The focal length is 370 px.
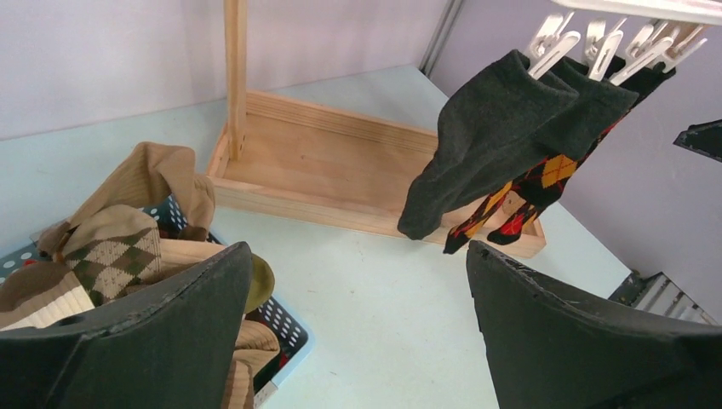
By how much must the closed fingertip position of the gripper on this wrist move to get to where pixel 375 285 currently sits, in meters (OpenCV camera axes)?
(0.020, 0.103, 0.403)

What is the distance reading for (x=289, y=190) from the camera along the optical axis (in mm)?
611

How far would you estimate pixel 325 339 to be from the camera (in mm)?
485

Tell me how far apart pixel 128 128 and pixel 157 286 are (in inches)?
24.77

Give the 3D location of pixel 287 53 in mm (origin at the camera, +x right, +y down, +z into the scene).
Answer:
(-149, -301, 721)

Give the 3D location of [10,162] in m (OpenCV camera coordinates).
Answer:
(-0.502, -0.062, 0.517)

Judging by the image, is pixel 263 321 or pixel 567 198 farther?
pixel 567 198

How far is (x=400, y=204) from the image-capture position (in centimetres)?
65.9

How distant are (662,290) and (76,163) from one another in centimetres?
105.3

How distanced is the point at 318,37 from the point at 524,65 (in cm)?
56.9

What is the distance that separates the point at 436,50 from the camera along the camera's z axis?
3.169 ft

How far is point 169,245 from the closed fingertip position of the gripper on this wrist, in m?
0.28

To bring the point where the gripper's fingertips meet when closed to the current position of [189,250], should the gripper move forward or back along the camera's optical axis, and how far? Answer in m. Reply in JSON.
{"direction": "forward", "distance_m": 0.217}

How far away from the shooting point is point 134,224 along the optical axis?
0.36 meters

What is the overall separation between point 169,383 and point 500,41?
937 mm

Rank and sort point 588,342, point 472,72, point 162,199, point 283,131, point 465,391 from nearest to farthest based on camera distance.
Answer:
point 588,342 < point 162,199 < point 465,391 < point 283,131 < point 472,72

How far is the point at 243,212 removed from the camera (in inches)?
22.38

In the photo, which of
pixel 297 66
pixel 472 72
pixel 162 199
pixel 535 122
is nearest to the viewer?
pixel 535 122

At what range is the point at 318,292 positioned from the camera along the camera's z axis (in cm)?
52.3

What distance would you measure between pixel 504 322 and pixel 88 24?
631 millimetres

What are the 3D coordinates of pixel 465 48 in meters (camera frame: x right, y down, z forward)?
(0.258, -0.395, 0.918)

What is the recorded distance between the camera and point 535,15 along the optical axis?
0.76m

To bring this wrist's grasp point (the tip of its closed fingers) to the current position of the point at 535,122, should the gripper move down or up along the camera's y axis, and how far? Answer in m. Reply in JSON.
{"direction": "up", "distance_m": 0.082}

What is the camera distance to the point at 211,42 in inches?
24.09

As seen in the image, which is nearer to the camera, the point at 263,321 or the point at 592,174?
the point at 263,321

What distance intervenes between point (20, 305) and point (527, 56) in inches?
17.52

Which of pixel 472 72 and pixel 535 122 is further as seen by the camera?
pixel 472 72
